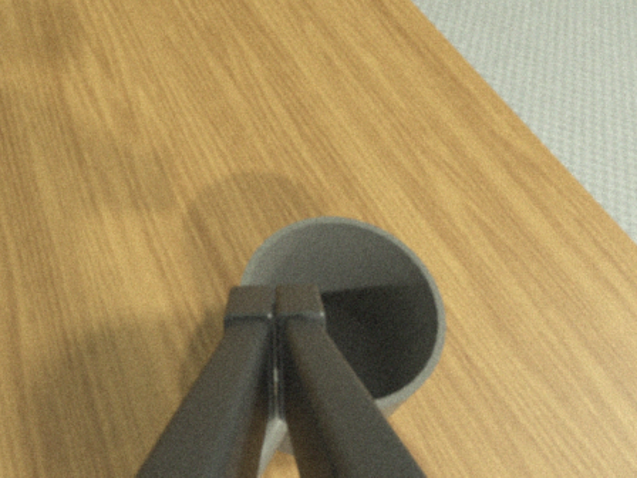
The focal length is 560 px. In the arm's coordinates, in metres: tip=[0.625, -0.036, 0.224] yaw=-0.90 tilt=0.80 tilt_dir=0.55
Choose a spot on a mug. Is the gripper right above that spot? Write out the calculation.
Mug: pixel (360, 306)
Where the gripper would land, going straight down: (239, 455)
Error right in the image ≈ 0.057 m
Error up in the image ≈ 0.064 m
Image right, in the arm's axes = (cos(yaw), sin(yaw)) = (cos(-0.90), sin(-0.90)) = (0.622, -0.783)
Image up, in the arm's axes = (-sin(yaw), cos(yaw)) = (0.783, 0.622)
Move = error right * image right + error up * image up = 0.057 * (0.622, -0.783) + 0.064 * (0.783, 0.622) = (0.086, -0.005) m
New position = tip + move = (0.625, -0.036) + (0.086, -0.005) = (0.711, -0.041) m
Length of the move = sqrt(0.086^2 + (-0.005)^2) = 0.086 m
Lined up (within 0.02 m)? 0.086 >= 0.02, so no
